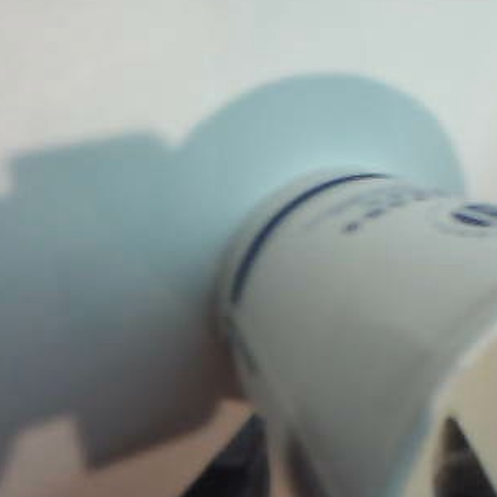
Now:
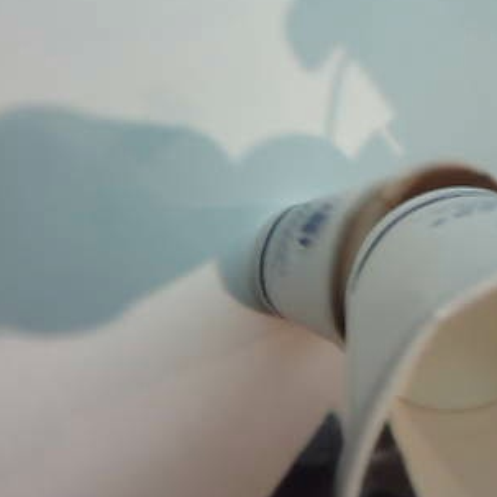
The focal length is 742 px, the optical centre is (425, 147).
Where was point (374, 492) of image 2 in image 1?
on the gripper
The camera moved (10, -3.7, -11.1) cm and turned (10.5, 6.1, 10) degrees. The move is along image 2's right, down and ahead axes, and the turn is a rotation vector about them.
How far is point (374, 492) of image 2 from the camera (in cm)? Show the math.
Match in image 1: it moves with the camera, so can't triangulate
Estimated depth: about 8.1 cm
